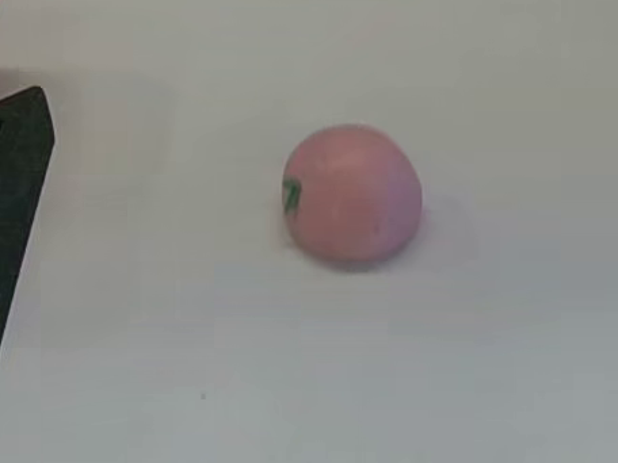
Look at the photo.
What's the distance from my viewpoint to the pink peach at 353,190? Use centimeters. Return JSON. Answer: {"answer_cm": 34.8}
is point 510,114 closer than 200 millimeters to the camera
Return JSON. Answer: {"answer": false}
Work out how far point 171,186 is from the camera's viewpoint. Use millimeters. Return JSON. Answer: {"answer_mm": 415}
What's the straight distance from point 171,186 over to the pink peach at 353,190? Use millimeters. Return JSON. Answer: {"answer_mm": 106}
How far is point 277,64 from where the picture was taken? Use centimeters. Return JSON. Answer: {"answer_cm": 48.8}
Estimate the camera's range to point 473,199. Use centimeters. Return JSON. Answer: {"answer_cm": 40.6}
